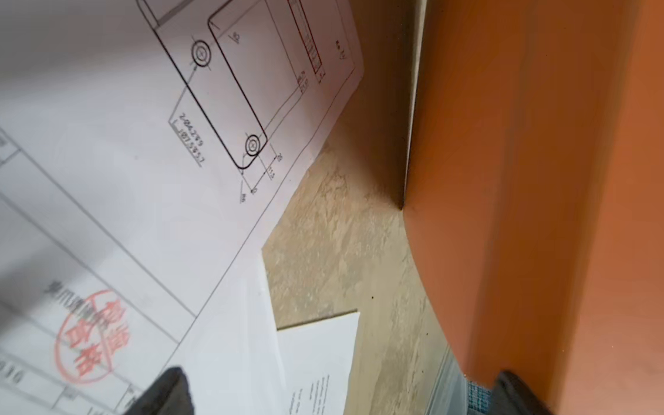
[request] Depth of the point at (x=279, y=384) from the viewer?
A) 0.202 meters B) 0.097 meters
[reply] A)
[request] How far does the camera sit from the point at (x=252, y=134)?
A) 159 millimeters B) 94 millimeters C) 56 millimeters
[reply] A)
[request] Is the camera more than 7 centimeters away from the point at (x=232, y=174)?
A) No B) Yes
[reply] B)
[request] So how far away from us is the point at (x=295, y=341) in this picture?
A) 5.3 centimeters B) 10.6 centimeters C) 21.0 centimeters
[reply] C)
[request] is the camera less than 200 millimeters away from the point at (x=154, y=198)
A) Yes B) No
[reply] A)
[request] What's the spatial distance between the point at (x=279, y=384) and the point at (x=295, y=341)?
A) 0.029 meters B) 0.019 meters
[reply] B)
